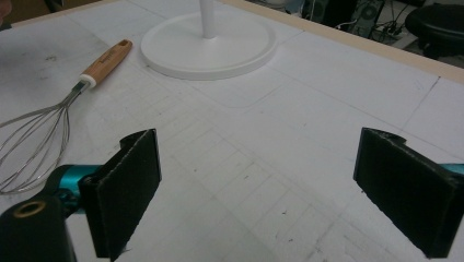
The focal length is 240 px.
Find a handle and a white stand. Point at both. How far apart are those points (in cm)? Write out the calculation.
Handle: at (101, 68), depth ≈ 29.1 cm
White stand: at (190, 52), depth ≈ 33.1 cm
Offset across the image ≈ 10.9 cm
Depth offset = 33.1 - 29.1 = 4.0 cm
Distance = √(offset across the image² + depth offset²) = √(10.9² + 4.0²) = 11.6 cm
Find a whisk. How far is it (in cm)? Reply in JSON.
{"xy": [34, 166], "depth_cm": 21.3}
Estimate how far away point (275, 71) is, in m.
0.311
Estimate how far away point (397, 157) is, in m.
0.076
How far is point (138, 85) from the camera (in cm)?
29.7
